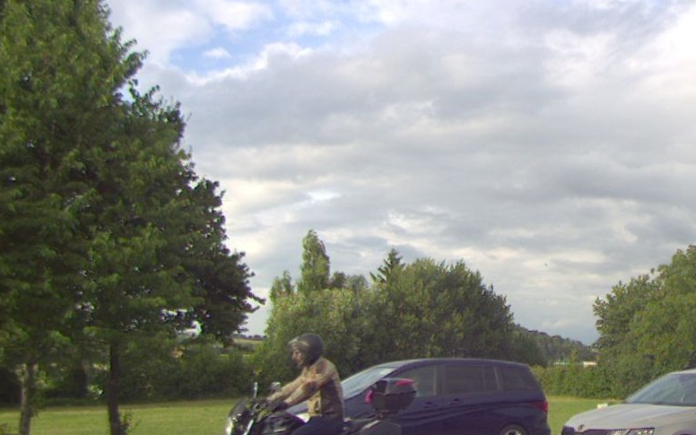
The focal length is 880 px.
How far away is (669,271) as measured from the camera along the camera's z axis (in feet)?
237

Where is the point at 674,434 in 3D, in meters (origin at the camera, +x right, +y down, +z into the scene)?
(3.64, 2.32, 9.30)

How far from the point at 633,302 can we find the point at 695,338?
6973 mm

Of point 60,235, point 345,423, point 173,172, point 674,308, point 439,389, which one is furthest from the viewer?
point 674,308

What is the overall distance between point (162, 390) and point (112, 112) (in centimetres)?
5894

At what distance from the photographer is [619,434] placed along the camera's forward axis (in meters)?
9.25

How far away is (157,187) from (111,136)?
1.83 meters

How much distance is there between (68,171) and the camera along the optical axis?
21.3 m

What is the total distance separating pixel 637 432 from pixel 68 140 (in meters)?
12.4

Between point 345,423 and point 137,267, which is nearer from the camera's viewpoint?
point 345,423

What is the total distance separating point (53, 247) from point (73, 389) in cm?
5824

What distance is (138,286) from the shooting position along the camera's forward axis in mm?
18121

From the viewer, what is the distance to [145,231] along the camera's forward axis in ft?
59.5

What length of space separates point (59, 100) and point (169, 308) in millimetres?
5153

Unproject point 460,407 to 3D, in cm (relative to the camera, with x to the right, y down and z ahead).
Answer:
(163, 265, 1255)

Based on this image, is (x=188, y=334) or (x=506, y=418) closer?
(x=506, y=418)

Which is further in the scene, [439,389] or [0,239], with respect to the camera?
[0,239]

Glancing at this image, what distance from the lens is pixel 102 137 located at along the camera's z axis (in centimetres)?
2130

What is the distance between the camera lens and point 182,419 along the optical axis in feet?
153

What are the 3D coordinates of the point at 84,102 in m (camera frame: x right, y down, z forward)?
(-5.06, -2.08, 18.86)

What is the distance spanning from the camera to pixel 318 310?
265ft

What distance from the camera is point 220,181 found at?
26.4 meters

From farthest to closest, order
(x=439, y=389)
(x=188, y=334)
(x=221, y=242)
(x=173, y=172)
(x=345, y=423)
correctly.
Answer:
(x=221, y=242) > (x=173, y=172) > (x=188, y=334) > (x=439, y=389) > (x=345, y=423)
